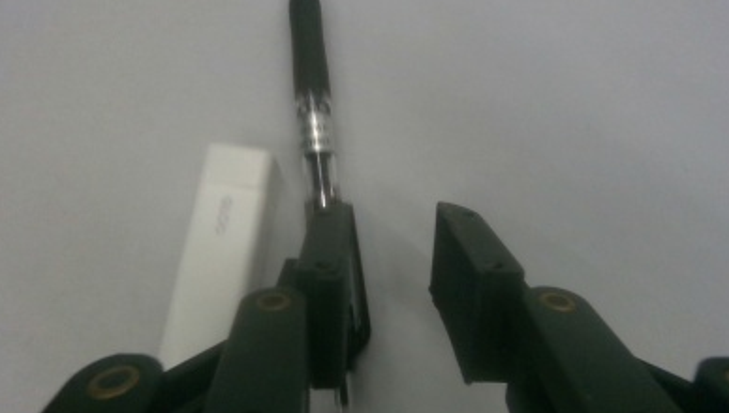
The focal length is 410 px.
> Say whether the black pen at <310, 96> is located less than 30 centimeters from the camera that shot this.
Yes
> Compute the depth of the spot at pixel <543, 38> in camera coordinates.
About 14.9 centimeters
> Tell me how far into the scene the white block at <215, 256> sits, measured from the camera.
About 10.6 centimeters
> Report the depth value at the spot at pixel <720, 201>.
About 13.7 centimeters
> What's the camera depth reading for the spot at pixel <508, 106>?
About 14.3 centimeters
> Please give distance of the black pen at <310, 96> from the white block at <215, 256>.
About 6.1 centimeters
